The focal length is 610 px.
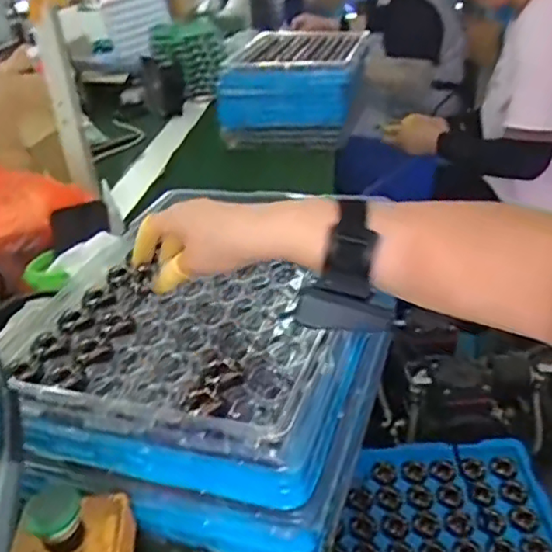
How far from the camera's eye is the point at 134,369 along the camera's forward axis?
1.575ft

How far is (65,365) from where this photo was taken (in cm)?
47.5

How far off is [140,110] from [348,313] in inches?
52.88

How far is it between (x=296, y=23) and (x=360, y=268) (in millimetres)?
1771

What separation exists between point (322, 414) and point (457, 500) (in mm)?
413

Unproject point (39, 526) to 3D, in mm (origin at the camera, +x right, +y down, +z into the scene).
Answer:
(-154, 163, 389)

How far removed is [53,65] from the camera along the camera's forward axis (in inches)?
33.53

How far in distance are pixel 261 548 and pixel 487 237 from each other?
0.867 ft

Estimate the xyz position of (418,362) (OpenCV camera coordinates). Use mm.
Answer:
(245, 148, 1061)

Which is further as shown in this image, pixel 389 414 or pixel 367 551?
pixel 389 414

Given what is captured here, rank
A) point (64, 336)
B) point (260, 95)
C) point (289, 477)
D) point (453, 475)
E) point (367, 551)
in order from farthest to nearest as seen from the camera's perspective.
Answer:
point (260, 95) → point (453, 475) → point (367, 551) → point (64, 336) → point (289, 477)

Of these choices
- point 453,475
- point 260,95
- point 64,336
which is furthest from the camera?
point 260,95

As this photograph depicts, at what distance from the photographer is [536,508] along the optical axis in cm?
75.1

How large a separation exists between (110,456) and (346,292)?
205 millimetres

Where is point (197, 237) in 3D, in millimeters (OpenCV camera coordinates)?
(-59, -29, 456)

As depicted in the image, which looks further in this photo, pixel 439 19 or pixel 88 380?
pixel 439 19

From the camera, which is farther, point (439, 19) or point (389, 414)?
point (439, 19)

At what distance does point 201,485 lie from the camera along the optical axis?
41.3cm

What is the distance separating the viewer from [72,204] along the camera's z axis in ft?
2.653

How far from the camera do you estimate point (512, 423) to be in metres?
1.086

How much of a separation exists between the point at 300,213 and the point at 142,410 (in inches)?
6.89

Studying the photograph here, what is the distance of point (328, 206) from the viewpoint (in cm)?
43.0

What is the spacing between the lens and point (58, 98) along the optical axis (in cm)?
87.3
